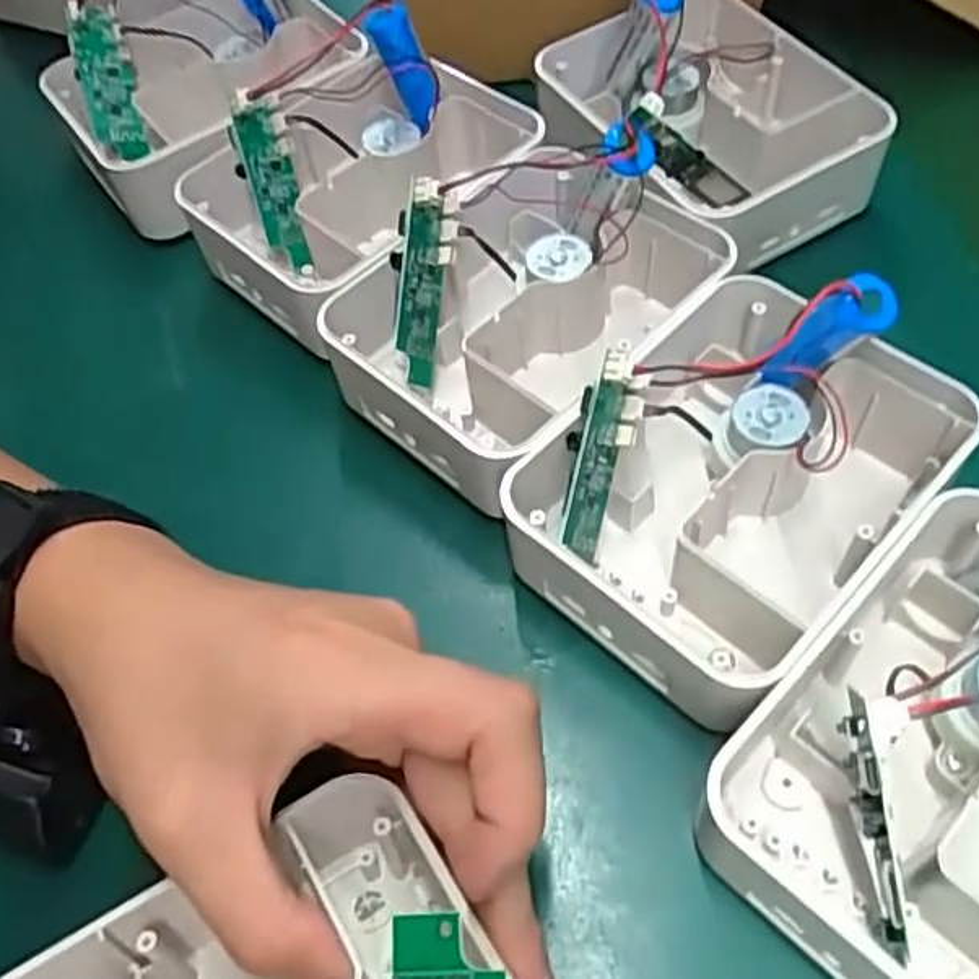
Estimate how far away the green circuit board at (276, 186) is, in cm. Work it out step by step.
Endpoints: (261, 97), (299, 274)
Actual size: about 7.4 cm
Size in pixels = sqrt((299 - 261)^2 + (274 - 97)^2) = 181 px
Focal length: about 920 px
Distance = focal length * actual size / size in pixels = 920 * 7.4 / 181 = 37.6 cm
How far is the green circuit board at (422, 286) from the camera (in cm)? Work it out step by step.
Endpoints: (435, 179), (412, 389)
Actual size: about 7.5 cm
Size in pixels = sqrt((435 - 412)^2 + (389 - 179)^2) = 211 px
Distance = focal length * actual size / size in pixels = 920 * 7.5 / 211 = 32.7 cm
